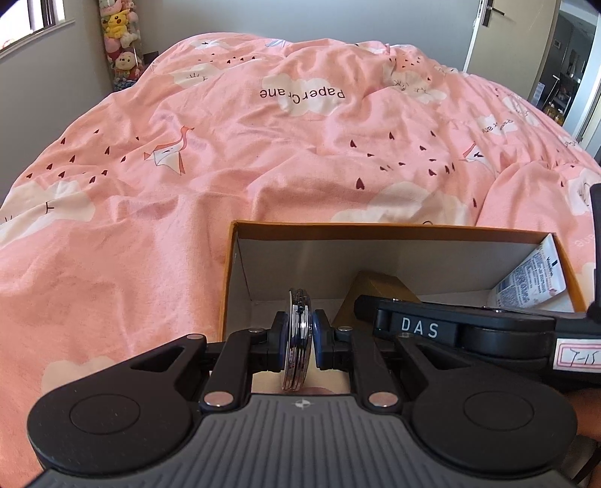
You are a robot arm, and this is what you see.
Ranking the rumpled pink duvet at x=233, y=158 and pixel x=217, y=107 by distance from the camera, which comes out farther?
pixel x=217, y=107

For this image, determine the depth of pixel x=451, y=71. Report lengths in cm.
87.2 centimeters

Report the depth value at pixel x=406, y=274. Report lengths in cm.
23.4 centimeters

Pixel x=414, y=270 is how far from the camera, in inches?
9.0 inches

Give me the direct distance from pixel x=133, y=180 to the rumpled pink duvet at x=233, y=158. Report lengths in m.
0.146 meters

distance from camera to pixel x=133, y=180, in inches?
13.1 inches

